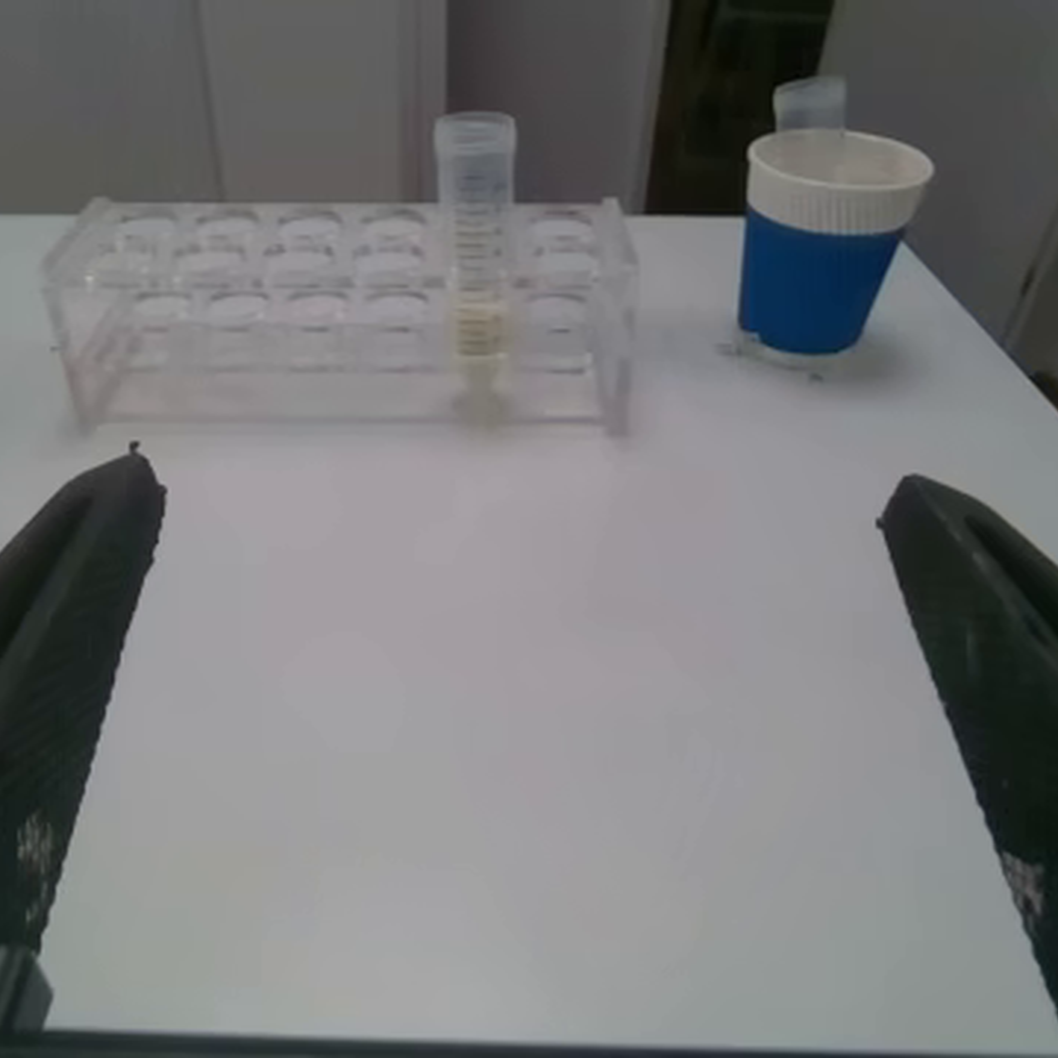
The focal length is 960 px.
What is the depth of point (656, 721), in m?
0.293
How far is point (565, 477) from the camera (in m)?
0.390
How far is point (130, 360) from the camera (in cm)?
41.2
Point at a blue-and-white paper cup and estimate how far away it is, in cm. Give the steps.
Pixel: (856, 218)
Opposite edges: (827, 353), (843, 133)
Apparent size = sqrt((843 - 827)^2 + (353 - 133)^2) = 221 px
Physical size ≈ 10.0 cm
Depth = focal length * physical size / apparent size = 960 * 10.0 / 221 = 43.4 cm
